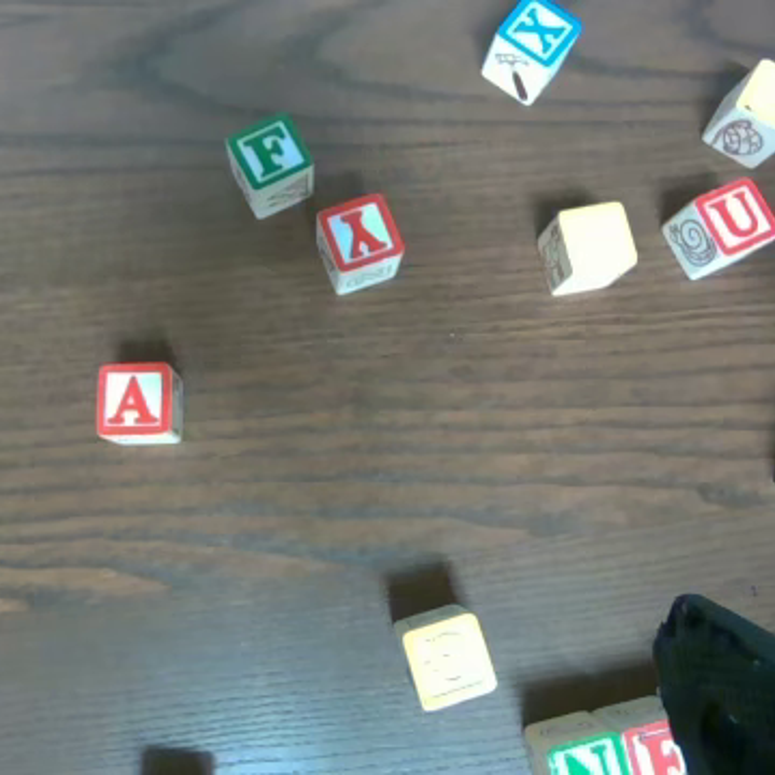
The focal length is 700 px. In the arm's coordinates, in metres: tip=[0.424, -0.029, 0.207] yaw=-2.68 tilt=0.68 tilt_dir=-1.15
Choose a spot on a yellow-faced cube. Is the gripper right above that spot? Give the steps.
Yellow-faced cube: pixel (442, 633)
Going straight down, the gripper lands at: (297, 574)
Error right in the image ~ 0.057 m
Error up in the image ~ -0.020 m
Image right, in the arm's axes = (cos(yaw), sin(yaw)) = (cos(-2.68), sin(-2.68)) = (-0.895, -0.445)
Image up, in the arm's axes = (-sin(yaw), cos(yaw)) = (0.445, -0.895)
Move = error right * image right + error up * image up = 0.057 * (-0.895, -0.445) + (-0.020) * (0.445, -0.895) = (-0.060, -0.007) m
Goal = tip + move = (0.424, -0.029) + (-0.060, -0.007) = (0.364, -0.036) m
Length of the move = sqrt((-0.060)**2 + (-0.007)**2) = 0.060 m
Lined up (within 0.02 m)? 0.060 >= 0.02, so no
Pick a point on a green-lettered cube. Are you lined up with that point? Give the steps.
Green-lettered cube: pixel (270, 153)
Going straight down, the gripper lands at: (297, 574)
Error right in the image ~ -0.015 m
Error up in the image ~ 0.183 m
Image right, in the arm's axes = (cos(yaw), sin(yaw)) = (cos(-2.68), sin(-2.68)) = (-0.895, -0.445)
Image up, in the arm's axes = (-sin(yaw), cos(yaw)) = (0.445, -0.895)
Move = error right * image right + error up * image up = -0.015 * (-0.895, -0.445) + 0.183 * (0.445, -0.895) = (0.095, -0.157) m
Goal = tip + move = (0.424, -0.029) + (0.095, -0.157) = (0.519, -0.186) m
Length of the move = sqrt(0.095**2 + (-0.157)**2) = 0.184 m
Lined up (within 0.02 m)? 0.184 >= 0.02, so no
